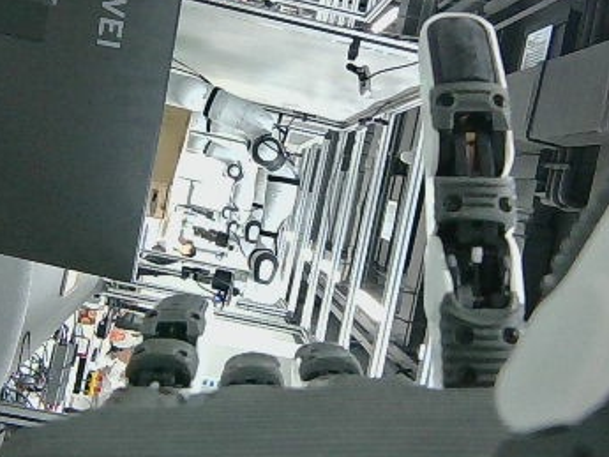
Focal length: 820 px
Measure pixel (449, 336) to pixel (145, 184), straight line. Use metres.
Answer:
0.546 m.
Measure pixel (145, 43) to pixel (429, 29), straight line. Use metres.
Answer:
0.473 m.
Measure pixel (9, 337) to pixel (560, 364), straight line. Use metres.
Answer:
1.813 m.
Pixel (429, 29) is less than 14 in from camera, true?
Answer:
Yes.
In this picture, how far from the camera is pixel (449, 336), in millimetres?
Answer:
176 mm.
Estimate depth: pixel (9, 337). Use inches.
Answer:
69.4 in.
